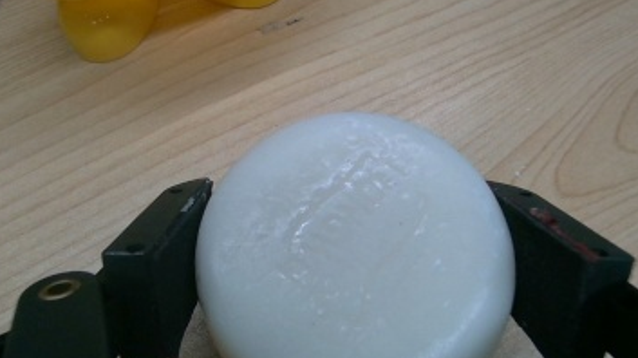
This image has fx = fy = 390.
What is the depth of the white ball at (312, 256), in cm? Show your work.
Actual size: about 6.0 cm
Endpoints: (197, 256), (512, 256)
Size in the image = 512 - 197 = 315 px
Distance = focal length * actual size / size in the image = 390 * 6.0 / 315 = 7.4 cm
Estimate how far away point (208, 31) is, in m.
0.154
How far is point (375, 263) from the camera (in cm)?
7.1
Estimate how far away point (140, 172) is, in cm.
12.5
